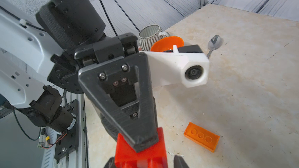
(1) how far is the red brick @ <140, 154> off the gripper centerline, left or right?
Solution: 4 mm to the left
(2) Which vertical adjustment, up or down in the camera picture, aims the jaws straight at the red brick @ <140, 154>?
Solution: up
